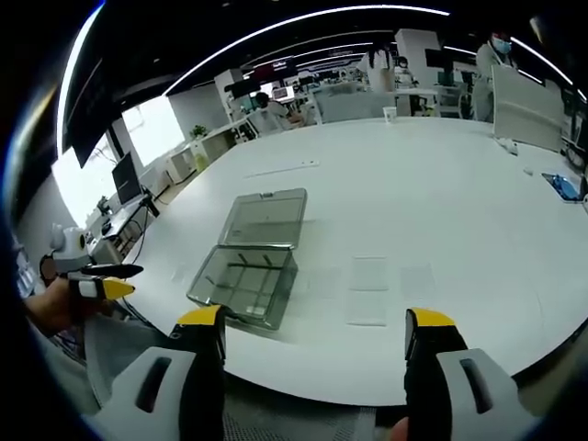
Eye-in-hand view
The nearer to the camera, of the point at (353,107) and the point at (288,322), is the point at (288,322).
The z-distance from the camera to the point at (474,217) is 27.5 centimetres.
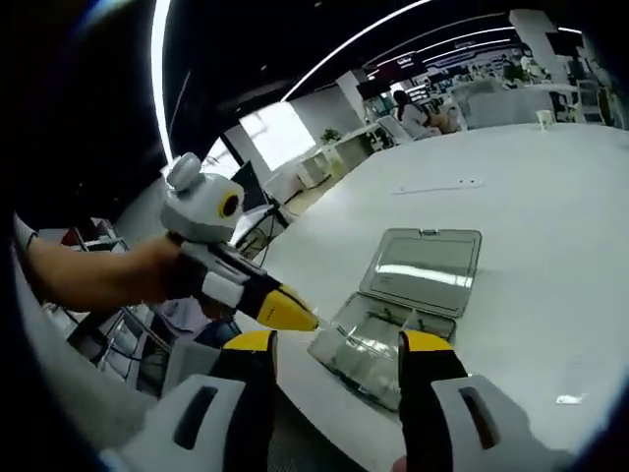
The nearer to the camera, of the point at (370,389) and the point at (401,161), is the point at (370,389).
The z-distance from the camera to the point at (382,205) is 60.5 centimetres.
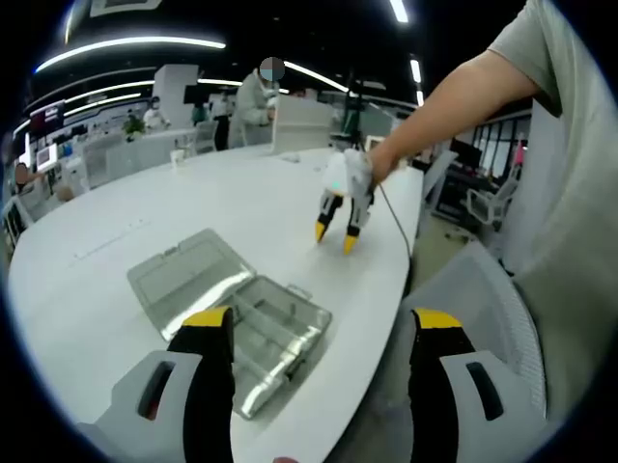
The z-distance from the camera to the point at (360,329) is 26.5 centimetres.
